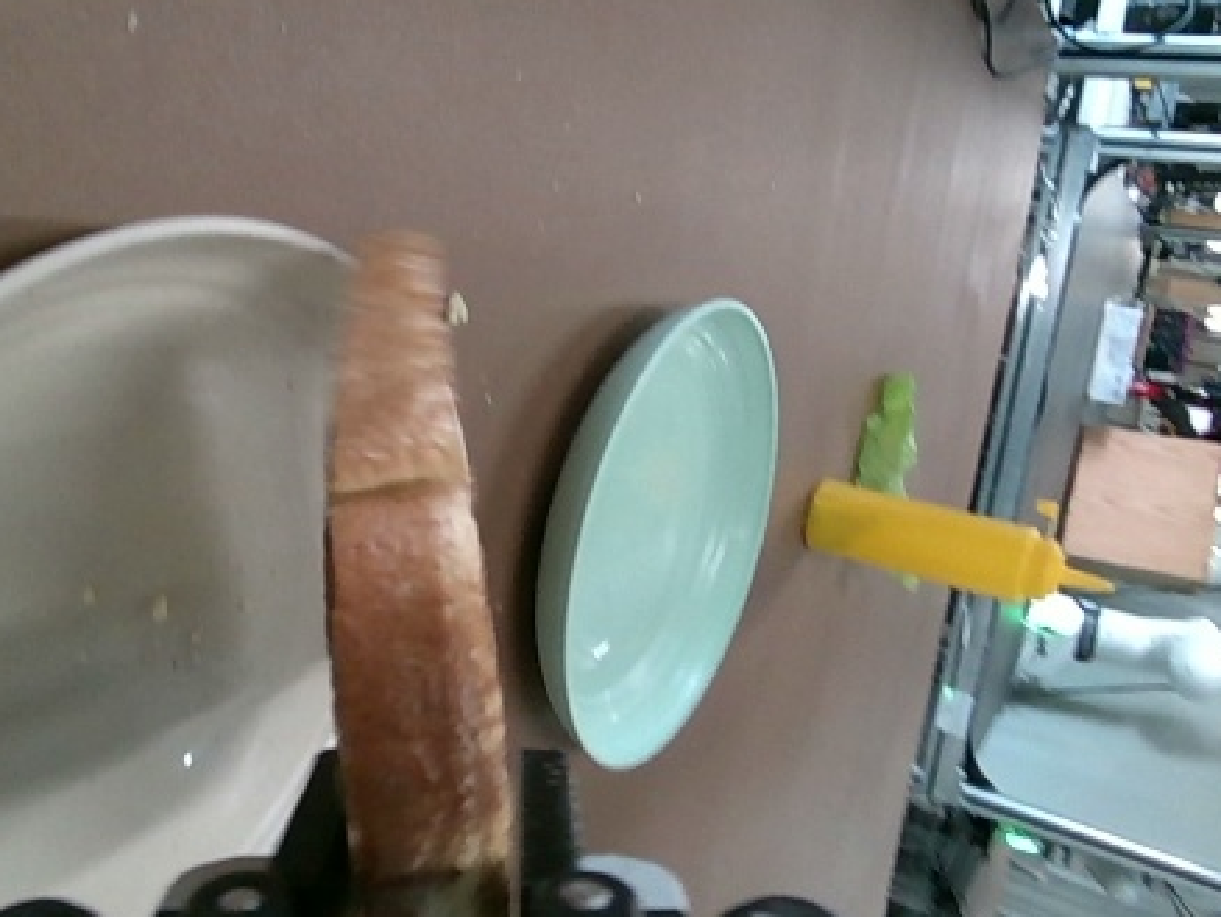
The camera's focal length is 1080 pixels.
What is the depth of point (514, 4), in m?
0.325
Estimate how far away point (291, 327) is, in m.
0.261
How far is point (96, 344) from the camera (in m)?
0.215
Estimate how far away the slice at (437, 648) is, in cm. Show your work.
True size ≈ 2.0 cm
Edge pixels: (332, 662), (495, 641)
Size in pixels = √((495 − 332)² + (662 − 641)²) = 164 px
Distance from the camera = focal length × true size ÷ size in pixels = 1080 × 2.0 ÷ 164 = 13.2 cm
